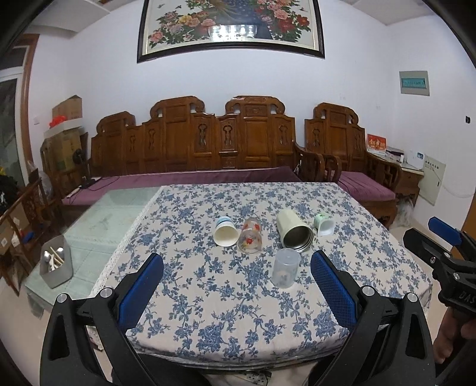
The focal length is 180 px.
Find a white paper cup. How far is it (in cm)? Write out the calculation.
Position in the image: (225, 233)
Endpoints: (213, 239), (234, 226)
Apparent size = sqrt((234 - 213)**2 + (239 - 226)**2) = 25 px
Real size ~ 7.2 cm
Depth = focal length * real size / apparent size = 180 * 7.2 / 25 = 51.8 cm
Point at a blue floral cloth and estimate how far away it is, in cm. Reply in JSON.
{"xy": [217, 311], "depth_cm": 33.3}
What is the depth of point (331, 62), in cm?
123.2
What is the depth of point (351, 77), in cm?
128.3
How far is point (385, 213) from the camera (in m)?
1.121
